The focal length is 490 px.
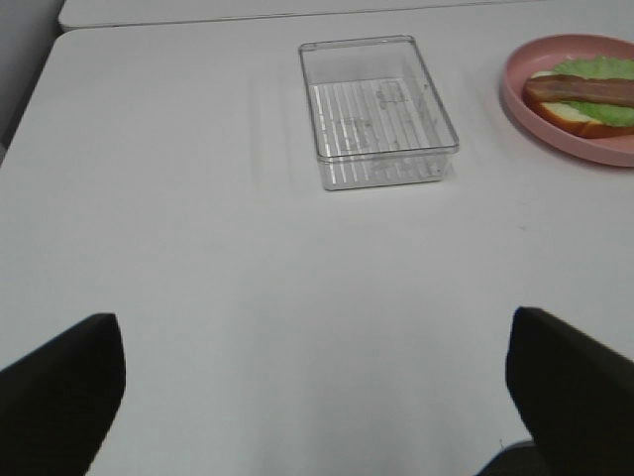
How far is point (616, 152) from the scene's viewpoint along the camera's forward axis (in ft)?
1.53

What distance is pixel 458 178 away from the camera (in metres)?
0.49

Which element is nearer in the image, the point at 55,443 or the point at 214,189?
the point at 55,443

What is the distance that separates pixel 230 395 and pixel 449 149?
27.9 centimetres

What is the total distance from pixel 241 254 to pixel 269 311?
64 millimetres

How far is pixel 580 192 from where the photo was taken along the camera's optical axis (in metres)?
0.47

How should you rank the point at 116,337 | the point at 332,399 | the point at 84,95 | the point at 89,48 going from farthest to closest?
the point at 89,48, the point at 84,95, the point at 332,399, the point at 116,337

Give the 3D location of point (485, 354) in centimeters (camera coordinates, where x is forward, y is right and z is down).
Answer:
(36.9, 12.8, 10.4)

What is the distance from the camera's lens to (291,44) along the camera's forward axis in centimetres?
64.6

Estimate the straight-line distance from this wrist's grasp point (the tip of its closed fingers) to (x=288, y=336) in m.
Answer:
0.27

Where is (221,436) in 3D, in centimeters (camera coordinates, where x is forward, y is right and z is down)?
(33.4, -6.4, 14.9)

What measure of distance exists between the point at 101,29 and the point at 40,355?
2.268ft

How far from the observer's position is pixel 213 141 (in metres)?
0.53

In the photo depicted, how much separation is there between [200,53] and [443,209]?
381 millimetres

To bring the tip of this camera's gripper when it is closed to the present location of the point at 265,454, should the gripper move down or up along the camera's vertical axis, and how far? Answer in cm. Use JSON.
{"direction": "down", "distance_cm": 12.6}

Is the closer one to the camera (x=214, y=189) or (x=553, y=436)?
(x=553, y=436)

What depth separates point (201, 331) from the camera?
0.38 metres

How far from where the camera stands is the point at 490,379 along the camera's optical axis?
357 millimetres

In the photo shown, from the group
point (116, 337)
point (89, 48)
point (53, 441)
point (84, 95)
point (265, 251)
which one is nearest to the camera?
point (53, 441)

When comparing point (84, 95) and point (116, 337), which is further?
point (84, 95)

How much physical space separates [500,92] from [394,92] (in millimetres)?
122

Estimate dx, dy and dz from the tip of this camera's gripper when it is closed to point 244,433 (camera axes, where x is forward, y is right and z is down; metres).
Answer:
(0.215, -0.048, 0.116)

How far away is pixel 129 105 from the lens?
0.57m

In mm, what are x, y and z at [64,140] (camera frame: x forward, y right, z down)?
(531, -269, -82)

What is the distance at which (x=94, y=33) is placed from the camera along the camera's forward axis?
0.67 m

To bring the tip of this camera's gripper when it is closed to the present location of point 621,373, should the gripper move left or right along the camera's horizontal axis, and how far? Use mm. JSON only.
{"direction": "right", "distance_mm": 54}

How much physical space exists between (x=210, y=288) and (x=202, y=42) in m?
0.38
